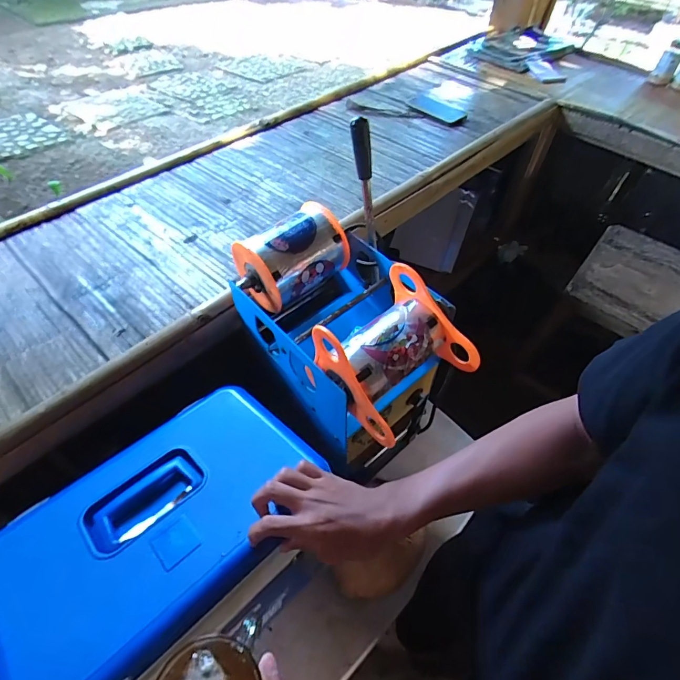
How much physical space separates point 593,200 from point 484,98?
26.51 inches

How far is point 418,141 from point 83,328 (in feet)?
2.827

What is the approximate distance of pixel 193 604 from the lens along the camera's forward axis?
0.414m

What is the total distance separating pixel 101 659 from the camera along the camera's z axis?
14.94 inches

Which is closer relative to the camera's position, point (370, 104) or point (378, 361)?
point (378, 361)

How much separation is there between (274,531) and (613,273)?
1108mm

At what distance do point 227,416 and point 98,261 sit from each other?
1.321ft

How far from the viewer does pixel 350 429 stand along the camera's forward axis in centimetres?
60.3

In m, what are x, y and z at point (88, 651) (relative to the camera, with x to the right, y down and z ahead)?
(-0.232, 0.287, 0.386)

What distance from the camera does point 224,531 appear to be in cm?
46.4

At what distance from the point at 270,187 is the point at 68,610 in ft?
2.563

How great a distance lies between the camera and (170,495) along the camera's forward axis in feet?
1.689

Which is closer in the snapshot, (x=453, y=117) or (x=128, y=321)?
(x=128, y=321)

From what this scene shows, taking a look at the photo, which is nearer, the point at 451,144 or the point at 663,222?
the point at 451,144

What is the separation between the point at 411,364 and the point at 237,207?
54.3 cm

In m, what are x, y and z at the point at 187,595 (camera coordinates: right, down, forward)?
(-0.151, 0.253, 0.416)

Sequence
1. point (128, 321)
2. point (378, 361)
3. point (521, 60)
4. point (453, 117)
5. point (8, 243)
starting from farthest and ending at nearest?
point (521, 60) → point (453, 117) → point (8, 243) → point (128, 321) → point (378, 361)

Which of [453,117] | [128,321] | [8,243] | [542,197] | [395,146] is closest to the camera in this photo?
[128,321]

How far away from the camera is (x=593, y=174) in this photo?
1.487 m

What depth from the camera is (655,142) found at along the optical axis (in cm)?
111.5

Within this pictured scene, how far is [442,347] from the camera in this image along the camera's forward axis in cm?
55.7

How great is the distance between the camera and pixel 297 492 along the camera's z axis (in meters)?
0.445

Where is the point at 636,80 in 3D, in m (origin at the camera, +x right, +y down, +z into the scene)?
(0.927, -0.813, 1.312)
